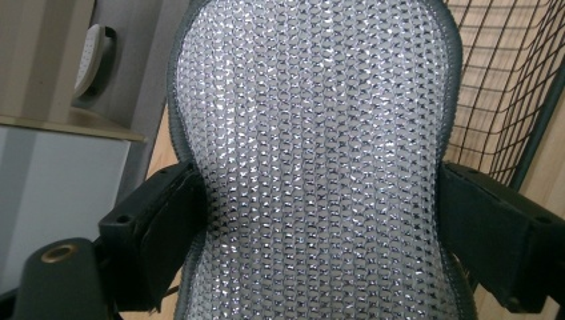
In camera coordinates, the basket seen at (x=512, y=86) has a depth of 6.9 in.
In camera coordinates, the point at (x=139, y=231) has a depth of 2.4 in.
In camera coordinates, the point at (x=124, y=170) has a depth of 49.2 in.
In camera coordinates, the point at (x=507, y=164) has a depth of 6.7 in.
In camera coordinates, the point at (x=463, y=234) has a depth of 3.0 in.
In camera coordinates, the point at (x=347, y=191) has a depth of 3.3 in.
